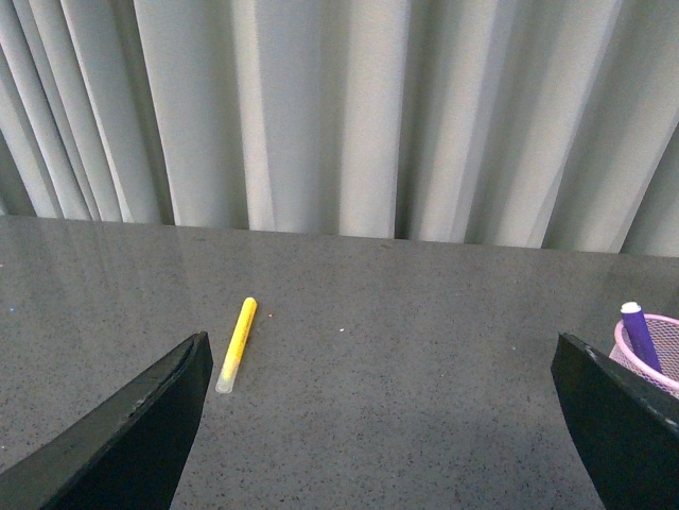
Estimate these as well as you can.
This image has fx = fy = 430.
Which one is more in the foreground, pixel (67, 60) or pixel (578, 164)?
pixel (67, 60)
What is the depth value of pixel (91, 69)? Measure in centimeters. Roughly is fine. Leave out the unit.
53
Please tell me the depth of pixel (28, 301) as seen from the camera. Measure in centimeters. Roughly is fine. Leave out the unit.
50
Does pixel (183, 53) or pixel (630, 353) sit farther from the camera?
pixel (183, 53)
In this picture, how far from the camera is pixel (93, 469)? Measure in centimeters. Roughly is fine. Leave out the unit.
6
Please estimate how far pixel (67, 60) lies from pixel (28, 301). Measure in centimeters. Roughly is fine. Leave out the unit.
30
